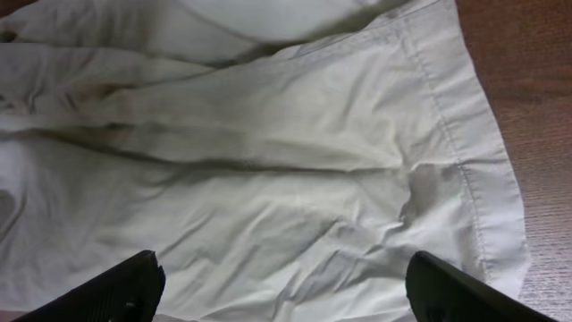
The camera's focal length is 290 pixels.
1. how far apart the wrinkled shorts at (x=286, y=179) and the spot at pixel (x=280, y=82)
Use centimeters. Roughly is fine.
8 cm.
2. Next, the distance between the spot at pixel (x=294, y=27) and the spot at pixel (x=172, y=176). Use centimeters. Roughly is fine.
16 cm.
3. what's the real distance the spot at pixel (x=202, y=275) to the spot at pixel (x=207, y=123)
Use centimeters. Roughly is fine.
14 cm.
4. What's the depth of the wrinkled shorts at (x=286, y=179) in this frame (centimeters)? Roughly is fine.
24 cm.
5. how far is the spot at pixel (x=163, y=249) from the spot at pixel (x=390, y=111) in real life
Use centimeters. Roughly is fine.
23 cm.
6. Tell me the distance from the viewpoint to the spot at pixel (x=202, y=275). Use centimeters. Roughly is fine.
26 cm.
